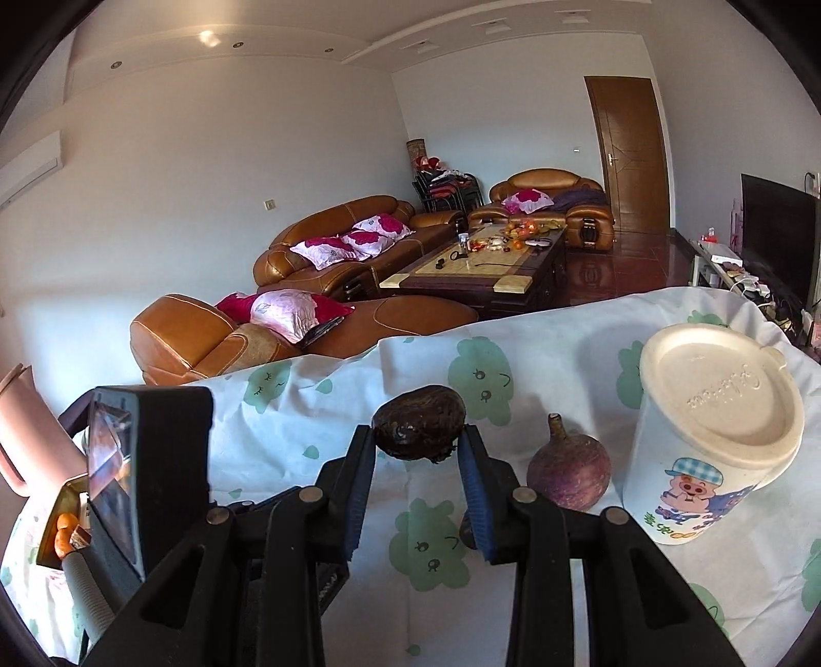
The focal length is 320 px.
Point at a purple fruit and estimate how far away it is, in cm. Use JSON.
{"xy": [568, 473], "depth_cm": 13.8}
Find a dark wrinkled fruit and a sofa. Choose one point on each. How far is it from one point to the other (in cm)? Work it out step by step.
Dark wrinkled fruit: at (419, 421), depth ≈ 12.1 cm
Sofa: at (204, 338), depth ≈ 100.0 cm
Offset in the image plane ≈ 79.3 cm
Depth offset = 100.0 - 12.1 = 87.9 cm
Total distance = √(offset in the image plane² + depth offset²) = √(79.3² + 87.9²) = 118.4 cm
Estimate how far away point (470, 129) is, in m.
3.311
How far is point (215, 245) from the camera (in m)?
2.045
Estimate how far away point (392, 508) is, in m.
0.191
